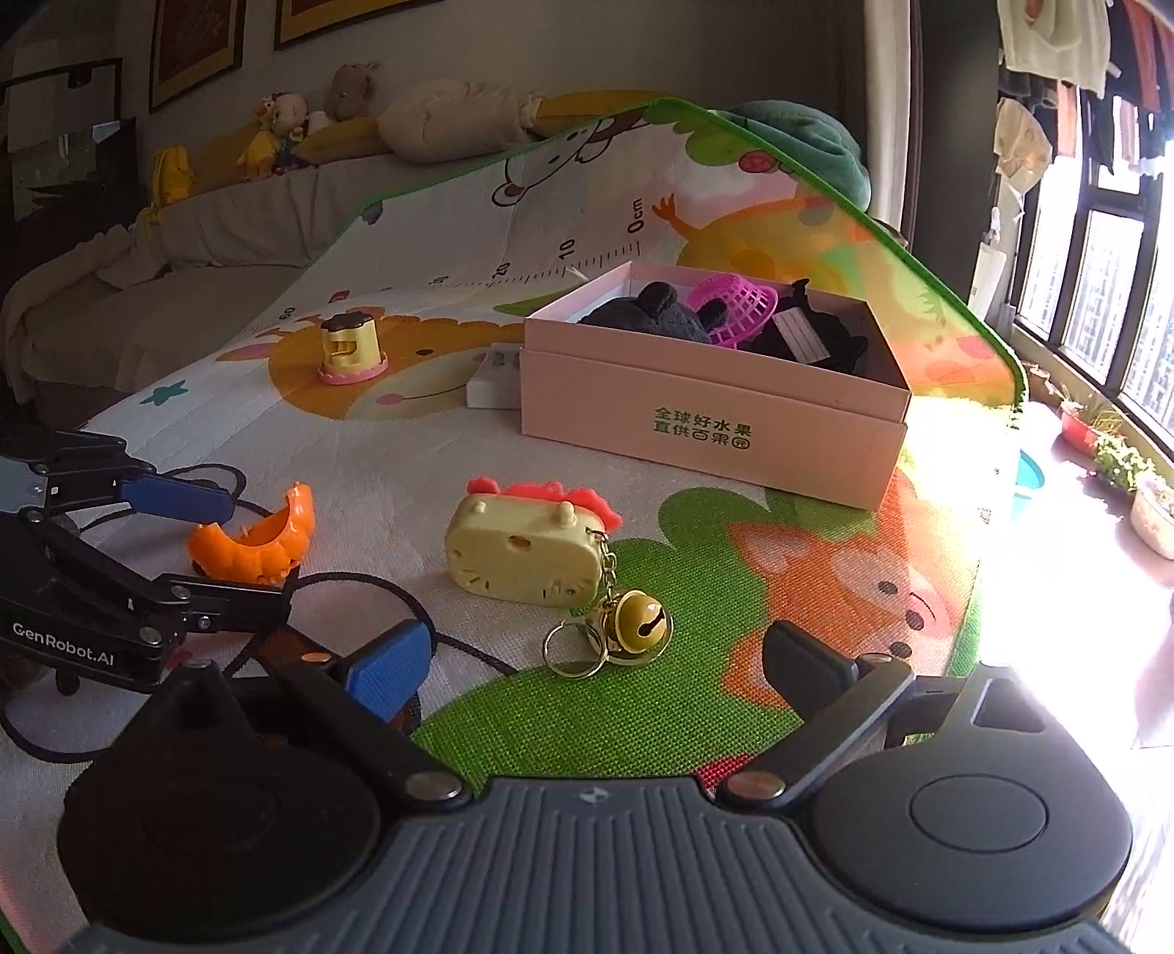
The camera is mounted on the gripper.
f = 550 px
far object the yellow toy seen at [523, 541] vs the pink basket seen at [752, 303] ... the pink basket
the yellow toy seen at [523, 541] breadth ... 0.053 m
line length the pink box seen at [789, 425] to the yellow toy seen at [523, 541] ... 0.144 m
